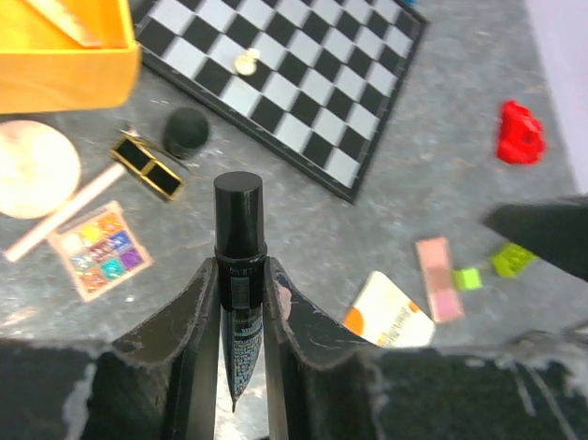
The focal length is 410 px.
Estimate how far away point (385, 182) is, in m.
0.518
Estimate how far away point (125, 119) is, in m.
0.411
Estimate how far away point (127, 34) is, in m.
0.247
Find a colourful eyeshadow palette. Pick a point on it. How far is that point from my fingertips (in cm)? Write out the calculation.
Where the fingertips would meet: at (241, 267), depth ≈ 14.9 cm
Colourful eyeshadow palette: at (104, 255), depth ≈ 37.4 cm
Ahead = object depth - fingertip depth = 37.4 - 14.9 = 22.5 cm
Right of the fingertips ≈ -13.0 cm
Down from the fingertips ≈ 1.7 cm
Distance = sqrt(ahead^2 + right^2 + down^2) = sqrt(22.5^2 + (-13.0)^2 + 1.7^2) = 26.0 cm
